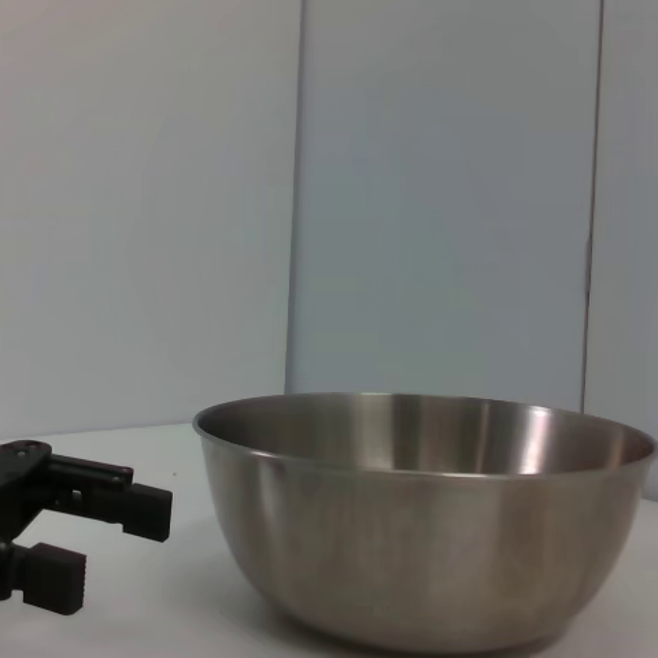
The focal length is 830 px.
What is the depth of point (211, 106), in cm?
89.7
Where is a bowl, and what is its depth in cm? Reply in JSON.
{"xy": [425, 524], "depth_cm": 33.5}
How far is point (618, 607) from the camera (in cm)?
45.1
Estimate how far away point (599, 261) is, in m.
0.708
